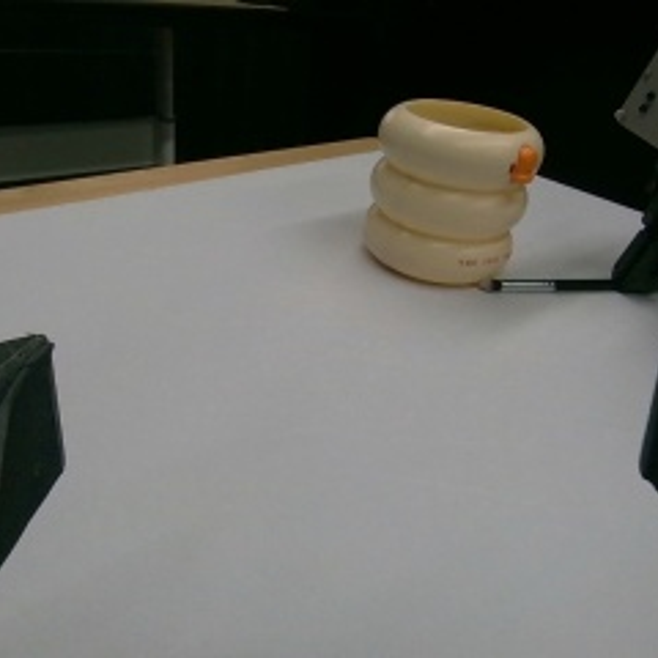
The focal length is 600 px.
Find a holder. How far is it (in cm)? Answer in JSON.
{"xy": [451, 193], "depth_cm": 35.2}
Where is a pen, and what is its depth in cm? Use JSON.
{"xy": [563, 286], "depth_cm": 40.4}
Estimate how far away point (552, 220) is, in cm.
51.9
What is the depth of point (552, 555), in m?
0.22
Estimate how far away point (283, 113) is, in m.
2.08
